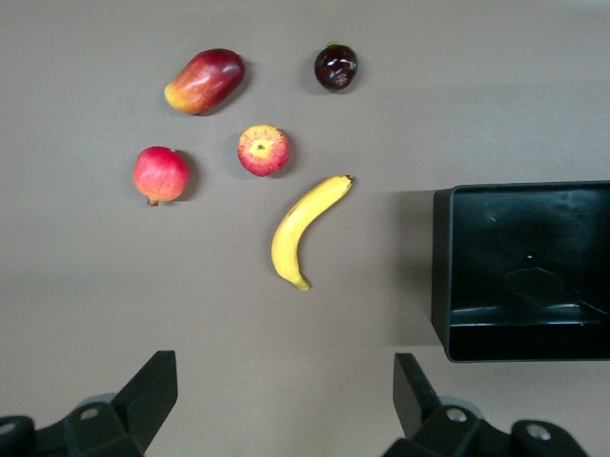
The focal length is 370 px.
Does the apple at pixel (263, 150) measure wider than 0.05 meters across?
yes
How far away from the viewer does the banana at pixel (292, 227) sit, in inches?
Somewhere near 21.6 inches.
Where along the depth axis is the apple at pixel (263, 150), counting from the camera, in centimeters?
Estimated at 50.8 centimeters.
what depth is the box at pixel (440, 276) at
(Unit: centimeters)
Roughly 52.6 centimeters.
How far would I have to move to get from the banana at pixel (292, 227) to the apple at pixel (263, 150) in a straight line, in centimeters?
roughly 11.8 centimeters
